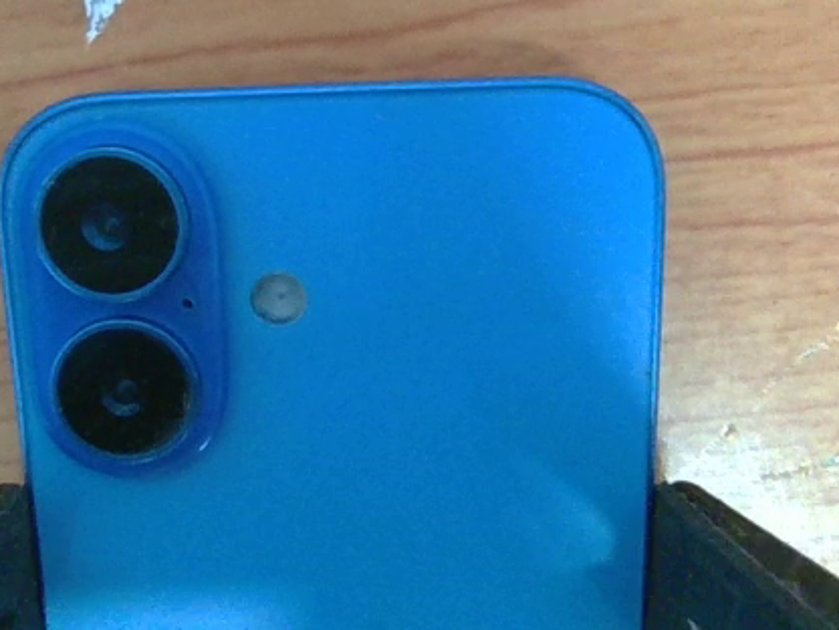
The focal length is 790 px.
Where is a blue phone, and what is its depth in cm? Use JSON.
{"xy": [333, 332], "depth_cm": 8.4}
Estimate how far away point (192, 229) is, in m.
0.08
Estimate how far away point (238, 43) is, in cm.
8.7
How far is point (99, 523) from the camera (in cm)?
8.8
